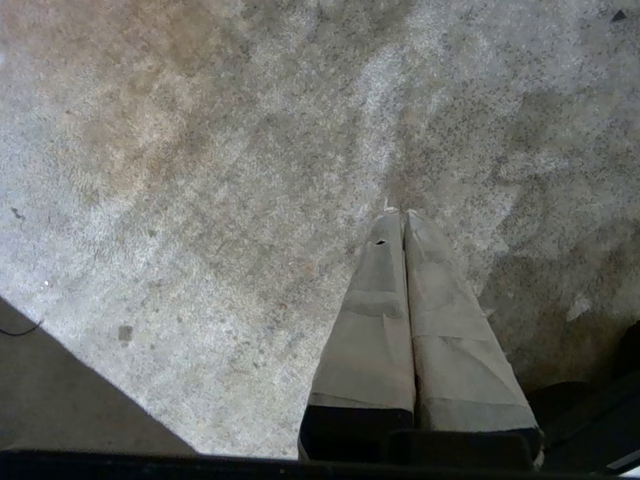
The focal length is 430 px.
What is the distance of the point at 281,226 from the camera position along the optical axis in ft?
1.688

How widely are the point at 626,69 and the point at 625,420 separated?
364 millimetres

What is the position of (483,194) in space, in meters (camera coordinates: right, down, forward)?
(0.189, -0.053, 0.480)

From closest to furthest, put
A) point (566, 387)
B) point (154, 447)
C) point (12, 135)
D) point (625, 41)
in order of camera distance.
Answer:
point (625, 41) < point (566, 387) < point (12, 135) < point (154, 447)

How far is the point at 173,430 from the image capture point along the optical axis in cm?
58.2

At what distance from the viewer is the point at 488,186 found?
0.478m

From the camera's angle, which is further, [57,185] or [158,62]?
[57,185]

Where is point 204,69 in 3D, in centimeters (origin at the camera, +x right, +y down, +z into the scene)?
(-12.7, -19.0, 49.2)

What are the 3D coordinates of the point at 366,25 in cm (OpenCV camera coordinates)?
(5.1, -23.1, 46.3)

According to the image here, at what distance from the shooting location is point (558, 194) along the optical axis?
1.540 ft

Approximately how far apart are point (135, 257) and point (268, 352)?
19.9cm

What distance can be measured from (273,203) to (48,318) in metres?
0.328

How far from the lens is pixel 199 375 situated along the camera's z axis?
0.562m

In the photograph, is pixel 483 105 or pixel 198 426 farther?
pixel 198 426

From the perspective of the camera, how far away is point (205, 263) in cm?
53.4

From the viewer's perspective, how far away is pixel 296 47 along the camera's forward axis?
0.476 meters

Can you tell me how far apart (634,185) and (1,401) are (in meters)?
0.838

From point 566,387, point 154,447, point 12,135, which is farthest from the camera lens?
point 154,447

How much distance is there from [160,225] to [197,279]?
0.255ft

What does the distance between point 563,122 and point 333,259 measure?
302 mm

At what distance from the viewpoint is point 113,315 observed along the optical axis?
56.2 cm

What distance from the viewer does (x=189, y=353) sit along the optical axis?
1.831ft

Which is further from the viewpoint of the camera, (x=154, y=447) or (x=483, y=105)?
(x=154, y=447)
